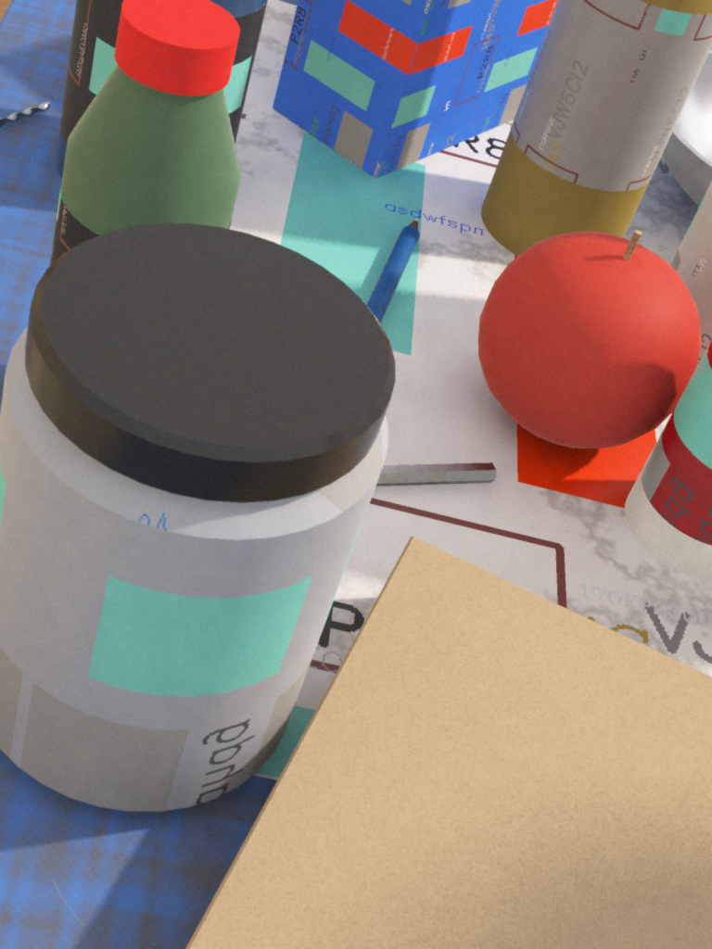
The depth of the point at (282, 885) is 12.3 inches.
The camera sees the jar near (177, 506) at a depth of 10.9 inches.
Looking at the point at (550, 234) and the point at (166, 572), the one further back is the point at (550, 234).
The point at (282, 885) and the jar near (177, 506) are 3.7 inches apart.
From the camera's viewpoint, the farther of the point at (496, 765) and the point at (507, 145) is the point at (507, 145).
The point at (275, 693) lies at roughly 13.1 inches from the camera.
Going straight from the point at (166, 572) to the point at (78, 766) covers 2.8 inches.
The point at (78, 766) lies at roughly 13.0 inches from the camera.
